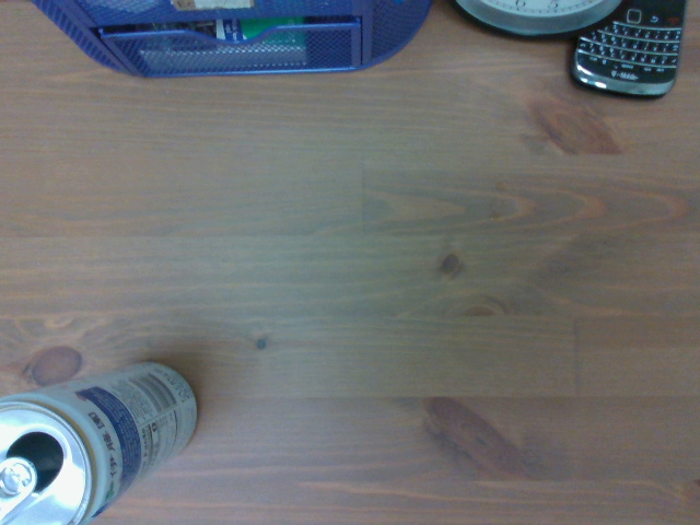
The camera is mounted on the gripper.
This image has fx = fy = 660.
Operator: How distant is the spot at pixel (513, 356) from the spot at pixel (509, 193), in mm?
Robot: approximately 84 millimeters
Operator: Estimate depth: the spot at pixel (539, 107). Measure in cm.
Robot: approximately 34.9 centimeters
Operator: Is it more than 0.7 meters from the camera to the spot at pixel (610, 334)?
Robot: no
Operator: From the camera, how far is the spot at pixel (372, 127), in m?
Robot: approximately 0.352 meters
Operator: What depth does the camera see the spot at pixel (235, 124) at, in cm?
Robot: approximately 35.6 centimeters
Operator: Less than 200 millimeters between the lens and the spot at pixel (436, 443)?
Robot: no
